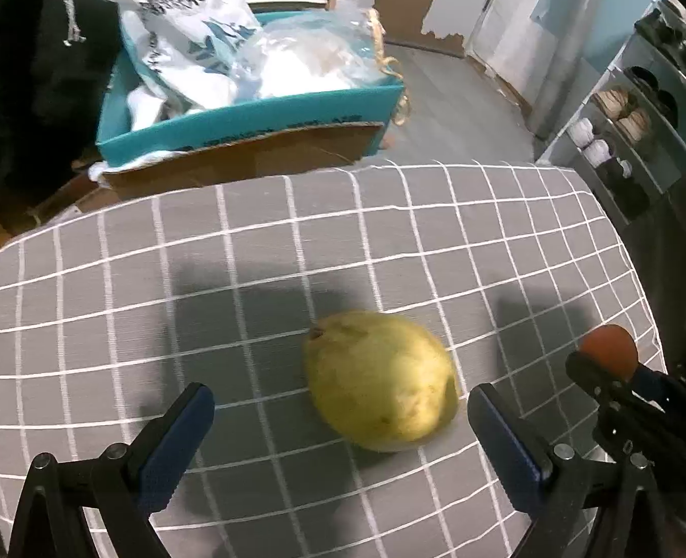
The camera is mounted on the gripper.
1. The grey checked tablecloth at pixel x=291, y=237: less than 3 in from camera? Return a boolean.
false
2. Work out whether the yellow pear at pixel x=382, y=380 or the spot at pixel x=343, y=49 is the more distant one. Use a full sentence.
Of the yellow pear at pixel x=382, y=380 and the spot at pixel x=343, y=49, the more distant from the viewpoint is the spot at pixel x=343, y=49.
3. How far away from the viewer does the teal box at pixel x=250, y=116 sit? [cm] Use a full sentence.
In this image, the depth of the teal box at pixel x=250, y=116 is roughly 27.4 cm.
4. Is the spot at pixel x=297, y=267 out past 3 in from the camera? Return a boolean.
true
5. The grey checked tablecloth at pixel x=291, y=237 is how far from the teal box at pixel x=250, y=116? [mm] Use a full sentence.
The estimated distance from the grey checked tablecloth at pixel x=291, y=237 to the teal box at pixel x=250, y=116 is 181 mm.
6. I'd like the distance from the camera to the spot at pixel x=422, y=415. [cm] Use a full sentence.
The spot at pixel x=422, y=415 lies at roughly 11.2 cm from the camera.
